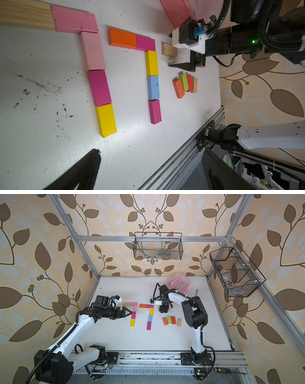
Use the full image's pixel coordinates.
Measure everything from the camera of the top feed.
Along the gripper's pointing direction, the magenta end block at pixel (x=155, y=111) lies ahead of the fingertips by 176 mm.
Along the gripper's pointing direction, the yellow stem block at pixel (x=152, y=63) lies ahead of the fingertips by 222 mm.
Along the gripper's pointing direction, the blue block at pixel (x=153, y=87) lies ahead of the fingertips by 198 mm.
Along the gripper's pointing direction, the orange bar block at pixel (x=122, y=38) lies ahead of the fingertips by 189 mm.
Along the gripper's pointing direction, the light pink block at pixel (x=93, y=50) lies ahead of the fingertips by 139 mm.
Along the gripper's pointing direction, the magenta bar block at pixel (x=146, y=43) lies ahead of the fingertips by 230 mm.
